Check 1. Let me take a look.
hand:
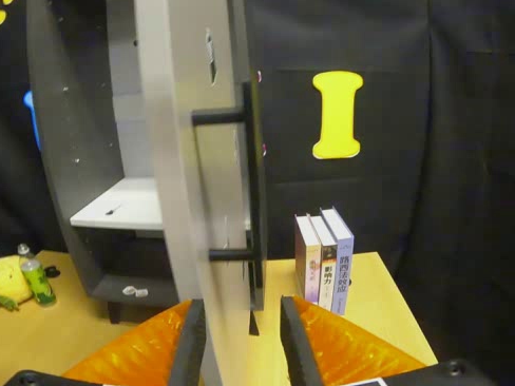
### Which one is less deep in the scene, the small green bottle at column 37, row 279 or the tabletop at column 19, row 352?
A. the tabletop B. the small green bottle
A

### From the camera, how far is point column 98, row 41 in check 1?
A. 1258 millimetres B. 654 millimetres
B

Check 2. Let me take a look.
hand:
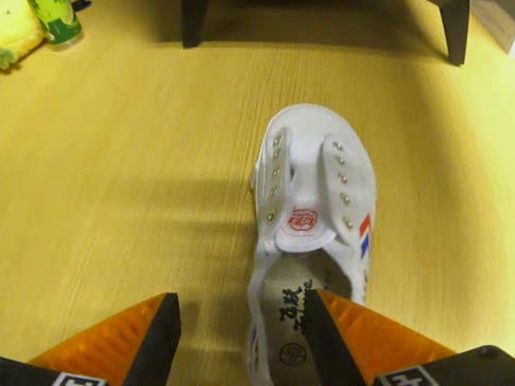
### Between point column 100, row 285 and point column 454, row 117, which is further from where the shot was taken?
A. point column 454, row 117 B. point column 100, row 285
A

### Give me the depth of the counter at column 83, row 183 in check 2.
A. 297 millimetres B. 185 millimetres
A

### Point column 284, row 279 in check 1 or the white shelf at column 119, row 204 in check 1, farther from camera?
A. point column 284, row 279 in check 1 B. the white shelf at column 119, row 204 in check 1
A

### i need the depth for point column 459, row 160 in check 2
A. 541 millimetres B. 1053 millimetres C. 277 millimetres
C

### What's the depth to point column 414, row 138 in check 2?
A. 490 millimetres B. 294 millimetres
B

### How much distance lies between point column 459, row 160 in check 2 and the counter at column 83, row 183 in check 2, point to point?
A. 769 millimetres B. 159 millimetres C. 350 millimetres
C

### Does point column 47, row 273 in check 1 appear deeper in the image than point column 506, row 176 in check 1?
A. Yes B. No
A

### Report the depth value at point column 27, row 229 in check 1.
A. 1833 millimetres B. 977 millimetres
B

